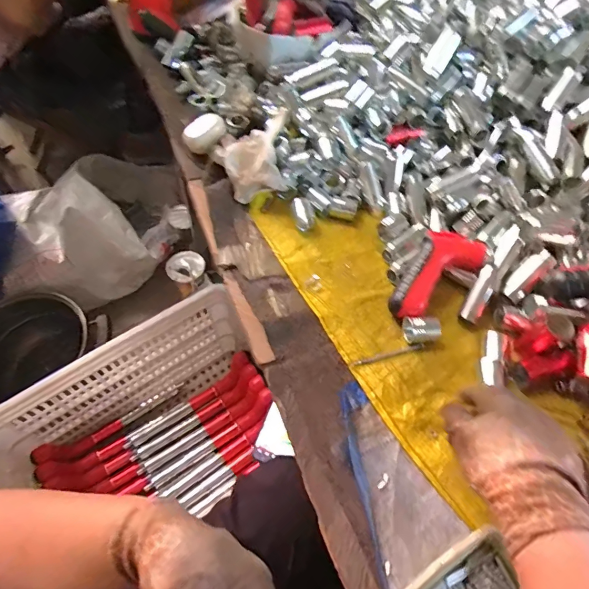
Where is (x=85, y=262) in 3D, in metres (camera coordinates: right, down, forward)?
(-0.545, -0.084, 1.078)

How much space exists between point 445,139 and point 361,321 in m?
0.323

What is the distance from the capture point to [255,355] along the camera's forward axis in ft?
1.525

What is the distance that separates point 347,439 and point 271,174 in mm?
337

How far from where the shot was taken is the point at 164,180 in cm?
140.4

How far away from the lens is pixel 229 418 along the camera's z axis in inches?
37.57

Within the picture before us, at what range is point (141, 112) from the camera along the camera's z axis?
1278mm

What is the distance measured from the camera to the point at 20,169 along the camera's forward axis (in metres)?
1.599

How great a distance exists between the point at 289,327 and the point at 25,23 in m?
1.073

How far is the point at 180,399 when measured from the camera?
102.2cm

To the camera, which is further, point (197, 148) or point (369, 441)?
point (197, 148)

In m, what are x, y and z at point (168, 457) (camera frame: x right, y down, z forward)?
(-0.280, 0.363, 0.917)

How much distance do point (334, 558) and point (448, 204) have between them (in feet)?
1.408

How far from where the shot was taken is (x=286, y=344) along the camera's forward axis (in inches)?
18.40

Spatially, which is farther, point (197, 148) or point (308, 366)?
point (197, 148)

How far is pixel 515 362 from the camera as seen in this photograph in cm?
45.4

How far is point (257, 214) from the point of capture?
0.563 metres

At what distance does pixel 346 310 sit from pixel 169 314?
45.0cm

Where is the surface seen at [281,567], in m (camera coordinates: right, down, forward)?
(-0.015, 0.315, 0.475)

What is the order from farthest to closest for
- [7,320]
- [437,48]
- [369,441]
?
[7,320]
[437,48]
[369,441]

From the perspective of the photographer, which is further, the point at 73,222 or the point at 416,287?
the point at 73,222

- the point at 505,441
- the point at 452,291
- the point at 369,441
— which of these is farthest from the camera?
the point at 452,291

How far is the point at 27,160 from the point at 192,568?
5.775 feet
